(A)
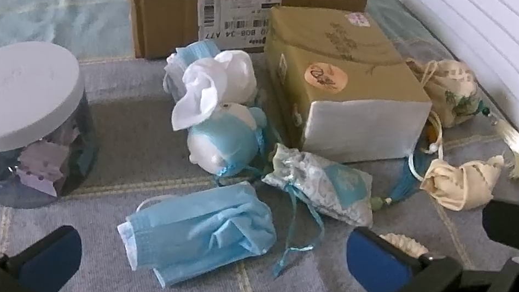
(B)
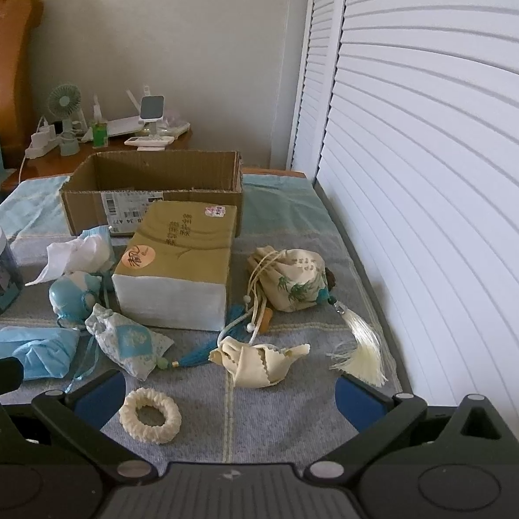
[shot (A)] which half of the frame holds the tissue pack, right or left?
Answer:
right
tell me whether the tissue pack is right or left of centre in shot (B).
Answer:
left
